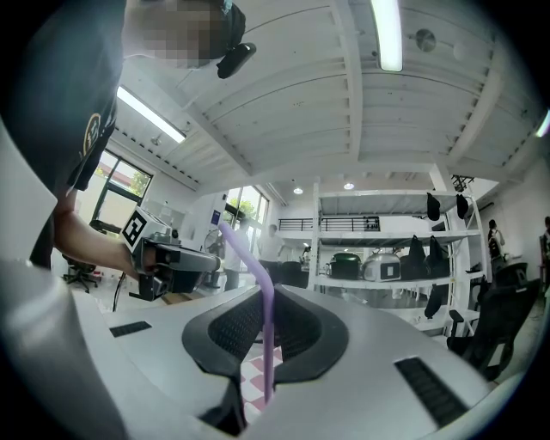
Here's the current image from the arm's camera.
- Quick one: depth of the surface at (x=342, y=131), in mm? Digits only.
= 1520
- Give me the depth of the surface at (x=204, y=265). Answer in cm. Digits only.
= 20.5
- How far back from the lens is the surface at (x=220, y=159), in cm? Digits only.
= 239.9
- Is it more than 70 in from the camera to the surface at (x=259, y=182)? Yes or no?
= yes
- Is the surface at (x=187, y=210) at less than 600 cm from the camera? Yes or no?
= yes
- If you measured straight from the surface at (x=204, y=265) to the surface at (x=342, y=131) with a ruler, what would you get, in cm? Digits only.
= 217.1
